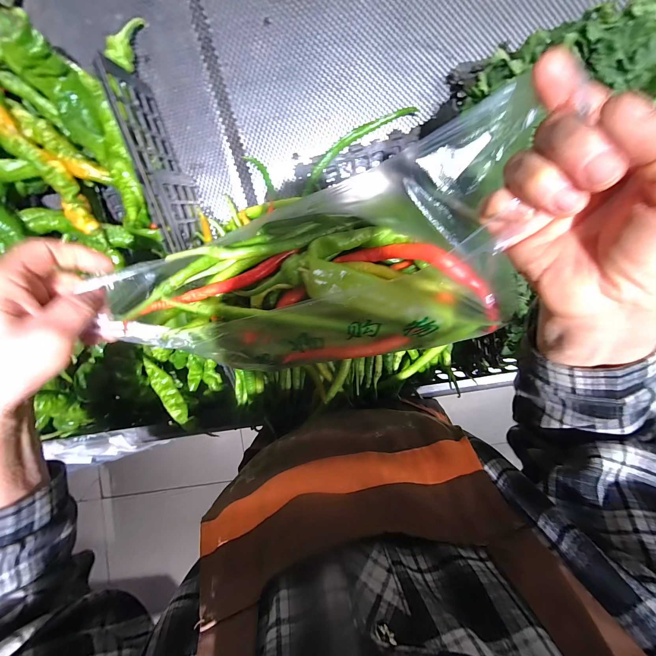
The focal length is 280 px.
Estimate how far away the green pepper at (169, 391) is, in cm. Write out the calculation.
Opposite edges: (144, 356), (186, 423)
Actual span ≈ 13.0 cm
Span in the image = √((186 − 144)² + (423 − 356)²) = 79 px
Depth = focal length × actual span ÷ span in the image = 280 × 13.0 ÷ 79 = 46.1 cm
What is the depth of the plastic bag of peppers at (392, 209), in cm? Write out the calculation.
Opposite edges: (99, 331), (541, 119)
Actual span ≈ 43.4 cm
Span in the image = √((541 − 99)² + (331 − 119)²) = 490 px
Depth = focal length × actual span ÷ span in the image = 280 × 43.4 ÷ 490 = 24.8 cm
